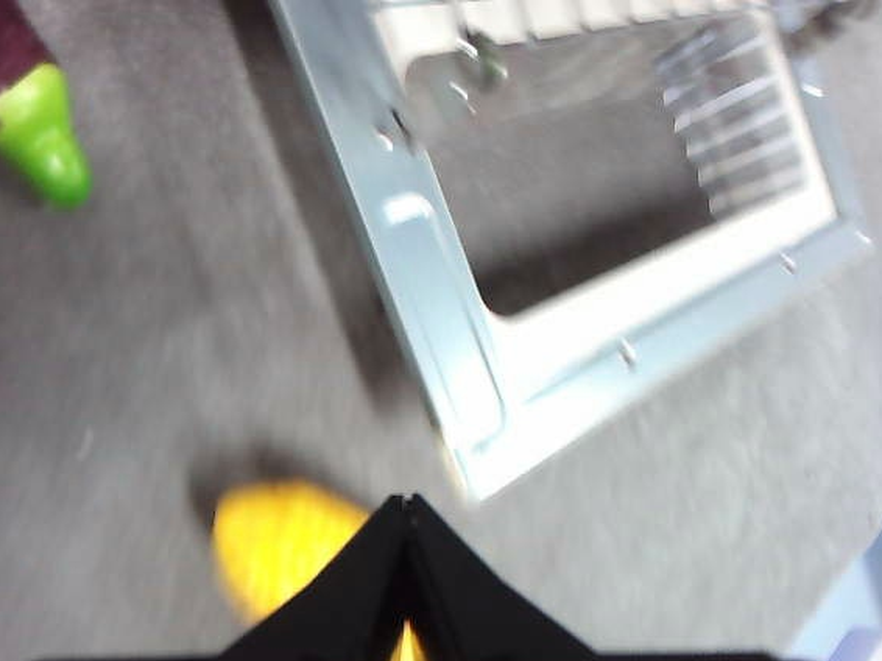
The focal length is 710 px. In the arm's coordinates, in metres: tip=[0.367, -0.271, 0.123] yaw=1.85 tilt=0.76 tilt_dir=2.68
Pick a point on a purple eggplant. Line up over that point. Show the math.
Purple eggplant: at (3, 61)
Where the gripper would land: (252, 530)
Offset right in the image: about -0.066 m
Offset up in the image: about 0.110 m
Image right, in the arm's axes = (cos(yaw), sin(yaw)) = (cos(1.85), sin(1.85)) = (-0.276, 0.961)
Image up, in the arm's axes = (-sin(yaw), cos(yaw)) = (-0.961, -0.276)
Move = offset right * image right + offset up * image up = -0.066 * (-0.276, 0.961) + 0.110 * (-0.961, -0.276) = (-0.087, -0.094) m
Target = tip + move = (0.367, -0.271) + (-0.087, -0.094) = (0.280, -0.365) m
Length of the move = sqrt((-0.087)^2 + (-0.094)^2) = 0.128 m
Already lined up (within 0.02 m)? 0.128 >= 0.02, so no
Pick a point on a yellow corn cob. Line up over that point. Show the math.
Yellow corn cob: at (278, 540)
Where the gripper would land: (252, 530)
Offset right in the image: about 0.006 m
Offset up in the image: about -0.003 m
Image right, in the arm's axes = (cos(yaw), sin(yaw)) = (cos(1.85), sin(1.85)) = (-0.276, 0.961)
Image up, in the arm's axes = (-sin(yaw), cos(yaw)) = (-0.961, -0.276)
Move = offset right * image right + offset up * image up = 0.006 * (-0.276, 0.961) + (-0.003) * (-0.961, -0.276) = (0.001, 0.007) m
Target = tip + move = (0.367, -0.271) + (0.001, 0.007) = (0.368, -0.264) m
Length of the move = sqrt(0.001^2 + 0.007^2) = 0.007 m
Already lined up (within 0.02 m)? 0.007 < 0.02, so yes
